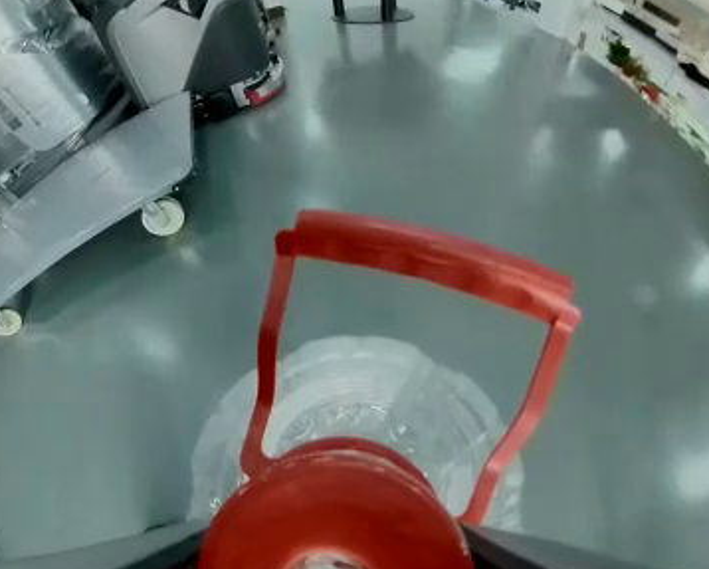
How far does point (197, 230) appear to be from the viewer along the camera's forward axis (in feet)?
2.877

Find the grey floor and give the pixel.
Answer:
[656,221]

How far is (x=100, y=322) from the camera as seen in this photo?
0.736 meters

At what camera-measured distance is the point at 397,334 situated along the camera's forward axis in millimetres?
660

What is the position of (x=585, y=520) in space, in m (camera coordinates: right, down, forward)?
(0.515, 0.452, 0.411)

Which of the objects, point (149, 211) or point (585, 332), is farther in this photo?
point (149, 211)

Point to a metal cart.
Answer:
(80, 161)

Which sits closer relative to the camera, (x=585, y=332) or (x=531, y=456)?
(x=531, y=456)

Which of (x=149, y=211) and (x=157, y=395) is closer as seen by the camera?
(x=157, y=395)

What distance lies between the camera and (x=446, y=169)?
957 millimetres

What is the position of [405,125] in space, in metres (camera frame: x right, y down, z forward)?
(0.181, -0.580, 1.096)

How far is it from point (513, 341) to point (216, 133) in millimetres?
1303

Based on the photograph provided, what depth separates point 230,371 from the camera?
2.056 ft

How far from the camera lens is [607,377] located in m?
0.585

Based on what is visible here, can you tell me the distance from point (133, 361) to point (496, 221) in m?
1.059

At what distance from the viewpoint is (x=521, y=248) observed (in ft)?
2.573

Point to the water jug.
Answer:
(355, 385)

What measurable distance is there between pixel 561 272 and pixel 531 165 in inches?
17.67

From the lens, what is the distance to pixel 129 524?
43.0cm

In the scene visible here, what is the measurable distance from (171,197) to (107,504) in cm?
88.9
